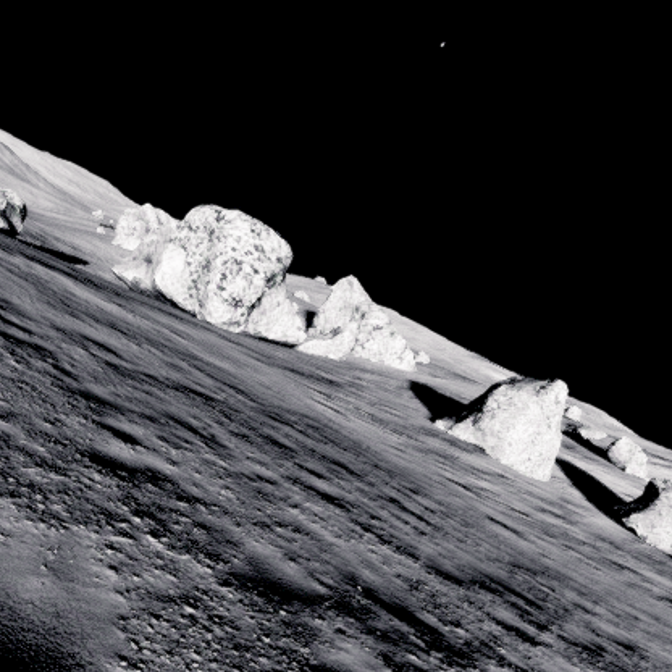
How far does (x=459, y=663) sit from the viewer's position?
16.3ft

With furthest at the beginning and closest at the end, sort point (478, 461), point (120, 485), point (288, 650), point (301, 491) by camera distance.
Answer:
point (478, 461) → point (301, 491) → point (120, 485) → point (288, 650)

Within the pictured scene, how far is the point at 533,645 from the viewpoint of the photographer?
6.64m

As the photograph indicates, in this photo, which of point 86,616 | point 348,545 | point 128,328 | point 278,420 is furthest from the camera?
point 128,328

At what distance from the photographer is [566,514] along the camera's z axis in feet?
67.2

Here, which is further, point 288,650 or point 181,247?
point 181,247

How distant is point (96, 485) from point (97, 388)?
11.1ft

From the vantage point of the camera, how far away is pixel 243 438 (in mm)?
9141

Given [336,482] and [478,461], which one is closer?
[336,482]

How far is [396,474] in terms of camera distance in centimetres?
1363

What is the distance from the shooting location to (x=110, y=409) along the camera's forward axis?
6887mm

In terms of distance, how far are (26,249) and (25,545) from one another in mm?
25118

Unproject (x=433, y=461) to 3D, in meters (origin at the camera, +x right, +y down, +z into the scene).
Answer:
(3.49, 4.65, 18.94)

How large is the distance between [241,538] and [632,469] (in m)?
37.4

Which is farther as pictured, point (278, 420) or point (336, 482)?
point (278, 420)

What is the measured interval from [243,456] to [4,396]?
12.1ft

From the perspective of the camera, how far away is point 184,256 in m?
33.2

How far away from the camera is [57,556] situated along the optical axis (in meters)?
3.21

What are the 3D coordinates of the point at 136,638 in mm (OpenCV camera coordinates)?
(-1222, 1865, 2857)

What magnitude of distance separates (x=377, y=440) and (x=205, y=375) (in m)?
6.79

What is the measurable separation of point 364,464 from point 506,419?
14.7 metres

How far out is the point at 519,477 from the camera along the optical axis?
77.6ft

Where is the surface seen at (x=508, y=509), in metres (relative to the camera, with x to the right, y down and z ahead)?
(5.43, 5.63, 16.70)
